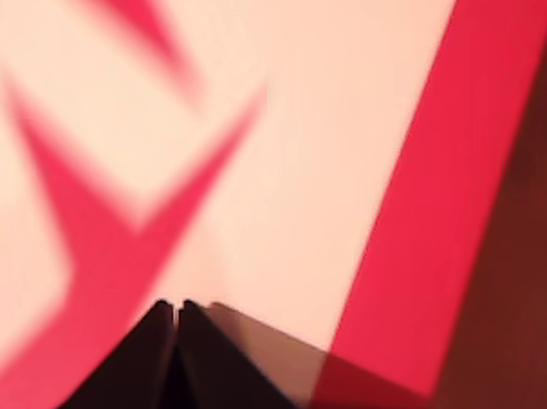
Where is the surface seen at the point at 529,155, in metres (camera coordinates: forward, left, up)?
(0.260, -0.076, 0.015)

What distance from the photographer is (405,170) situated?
14.6 cm

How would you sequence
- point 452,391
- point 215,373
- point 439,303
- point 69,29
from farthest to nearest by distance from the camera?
point 452,391 > point 69,29 > point 439,303 > point 215,373

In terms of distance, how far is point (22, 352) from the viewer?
0.145 metres

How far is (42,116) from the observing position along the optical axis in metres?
0.156

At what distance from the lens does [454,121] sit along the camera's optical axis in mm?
148

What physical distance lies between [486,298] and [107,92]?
0.139m

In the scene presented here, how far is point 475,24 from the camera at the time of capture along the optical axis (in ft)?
0.501

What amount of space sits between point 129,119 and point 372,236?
0.050m

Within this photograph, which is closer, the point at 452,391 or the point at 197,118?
the point at 197,118

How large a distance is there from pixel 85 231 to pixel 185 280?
0.070 ft

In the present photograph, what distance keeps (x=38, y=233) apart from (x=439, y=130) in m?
0.075

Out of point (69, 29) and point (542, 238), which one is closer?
point (69, 29)

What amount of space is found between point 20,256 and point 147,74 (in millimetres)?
42

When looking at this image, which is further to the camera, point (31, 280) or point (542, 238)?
point (542, 238)

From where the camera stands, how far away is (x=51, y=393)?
0.143 m

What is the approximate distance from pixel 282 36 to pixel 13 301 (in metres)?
0.071

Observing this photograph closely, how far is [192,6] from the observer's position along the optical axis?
15.9 centimetres

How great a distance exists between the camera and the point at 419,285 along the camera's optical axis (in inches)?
5.55

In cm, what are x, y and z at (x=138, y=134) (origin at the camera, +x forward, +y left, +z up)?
(15.3, 2.5, 1.3)

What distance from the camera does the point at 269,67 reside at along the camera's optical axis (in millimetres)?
154

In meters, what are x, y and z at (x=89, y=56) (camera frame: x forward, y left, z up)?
(0.159, 0.036, 0.029)

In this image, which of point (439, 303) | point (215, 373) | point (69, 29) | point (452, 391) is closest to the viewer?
point (215, 373)
